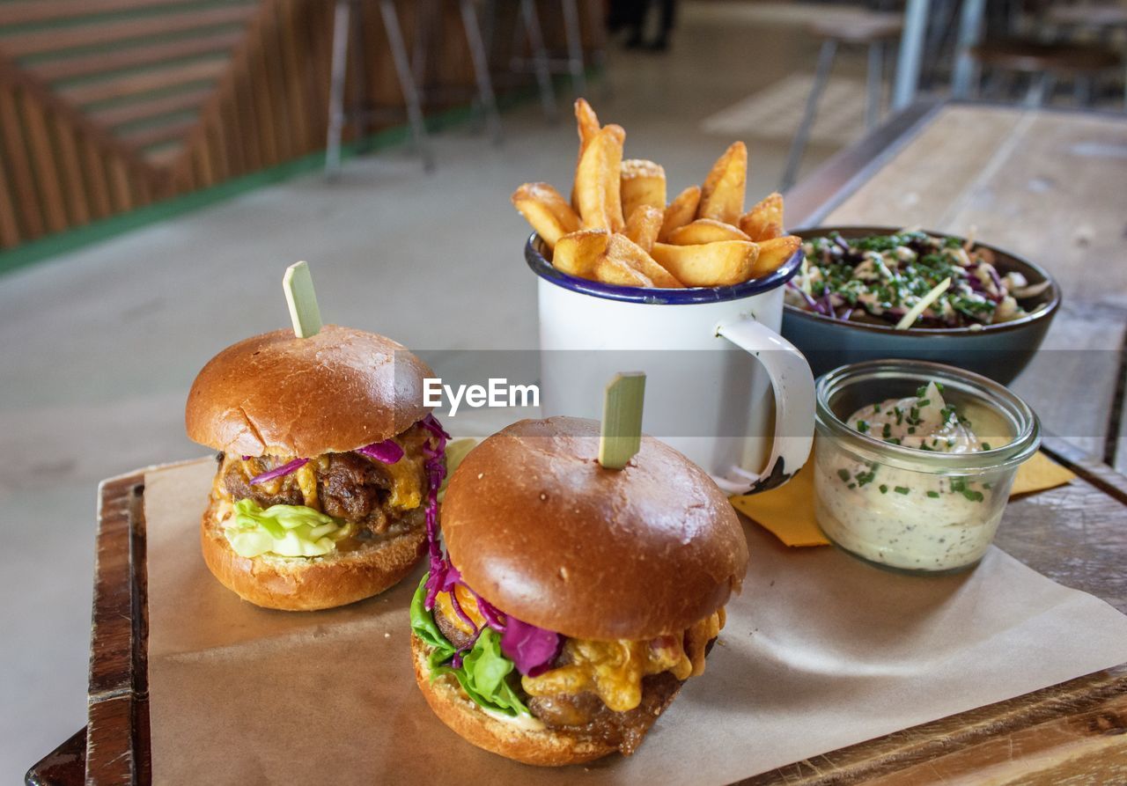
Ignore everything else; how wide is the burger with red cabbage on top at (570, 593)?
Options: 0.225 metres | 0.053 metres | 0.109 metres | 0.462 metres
0.109 metres
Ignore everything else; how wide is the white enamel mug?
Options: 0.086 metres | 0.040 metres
0.086 metres
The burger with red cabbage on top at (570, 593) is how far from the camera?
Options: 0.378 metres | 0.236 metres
0.378 metres
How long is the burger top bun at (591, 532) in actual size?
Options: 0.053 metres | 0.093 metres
0.093 metres
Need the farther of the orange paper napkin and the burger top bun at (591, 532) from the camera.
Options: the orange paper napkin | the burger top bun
the orange paper napkin
